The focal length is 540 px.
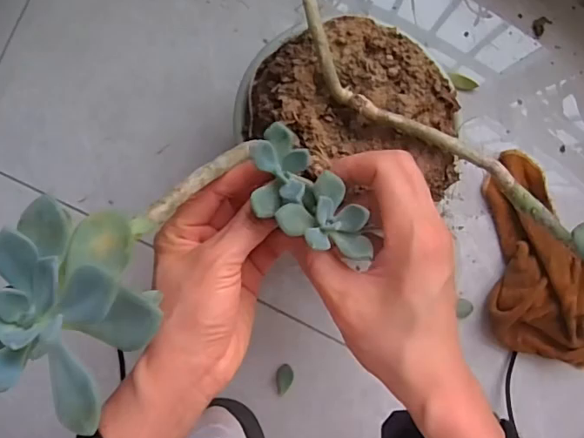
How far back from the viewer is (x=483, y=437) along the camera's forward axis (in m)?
0.276

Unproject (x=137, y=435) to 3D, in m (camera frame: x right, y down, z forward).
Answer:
(-0.087, 0.122, 0.278)

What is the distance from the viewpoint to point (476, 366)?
473mm

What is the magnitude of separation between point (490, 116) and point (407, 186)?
160.3cm

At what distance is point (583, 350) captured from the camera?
1.455 ft

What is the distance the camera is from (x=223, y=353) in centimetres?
30.3

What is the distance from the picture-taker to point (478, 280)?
0.467 metres

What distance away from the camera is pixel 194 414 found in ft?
0.983

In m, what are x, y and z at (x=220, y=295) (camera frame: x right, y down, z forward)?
(-0.039, 0.042, 0.292)

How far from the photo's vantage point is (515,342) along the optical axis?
0.458m

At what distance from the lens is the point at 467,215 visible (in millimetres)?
467

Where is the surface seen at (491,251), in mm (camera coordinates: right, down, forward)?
(182, 23, 467)

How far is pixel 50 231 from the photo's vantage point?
0.644 feet
